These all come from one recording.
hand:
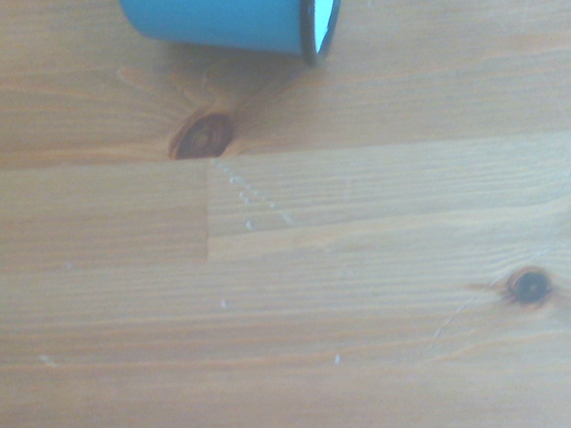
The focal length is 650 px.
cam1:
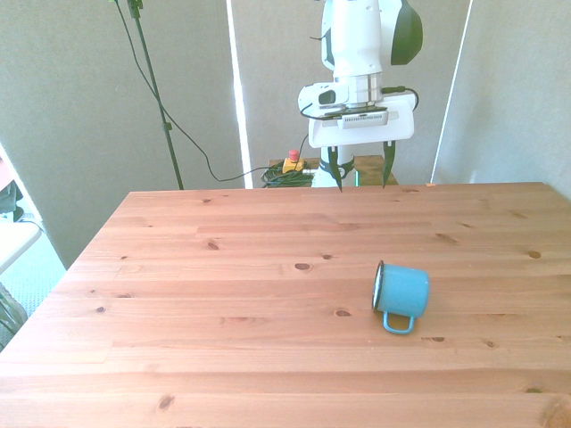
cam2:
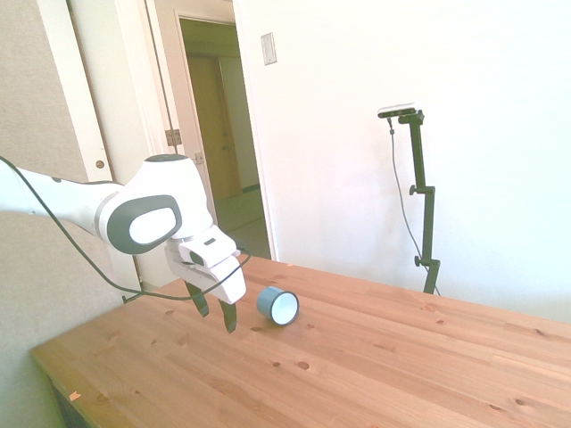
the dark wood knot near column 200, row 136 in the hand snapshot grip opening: 1.9 cm
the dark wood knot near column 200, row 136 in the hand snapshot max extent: 2.6 cm
